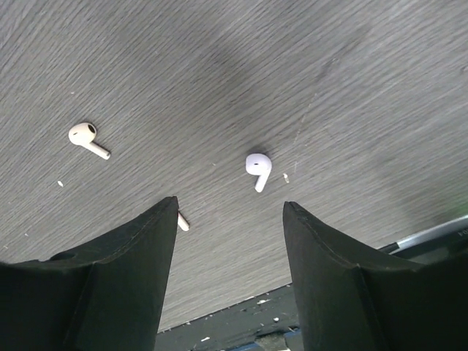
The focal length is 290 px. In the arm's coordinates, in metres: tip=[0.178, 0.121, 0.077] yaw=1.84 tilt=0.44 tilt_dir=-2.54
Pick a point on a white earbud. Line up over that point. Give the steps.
White earbud: at (259, 166)
Spot straight below the gripper: (244, 163)
Gap right in the image ≈ 0.011 m
Gap up in the image ≈ 0.001 m
Image right, in the arm's axes = (cos(yaw), sin(yaw)) = (cos(1.84), sin(1.84)) = (-0.266, 0.964)
Image up, in the arm's axes = (-sin(yaw), cos(yaw)) = (-0.964, -0.266)
Move = gap right * image right + gap up * image up = 0.011 * (-0.266, 0.964) + 0.001 * (-0.964, -0.266) = (-0.004, 0.010) m
Target = tip + move = (0.178, 0.121) + (-0.004, 0.010) = (0.174, 0.131) m
Length of the move = sqrt((-0.004)^2 + 0.010^2) = 0.011 m
Lined up to begin with (within 0.02 m)? 0.011 < 0.02, so yes
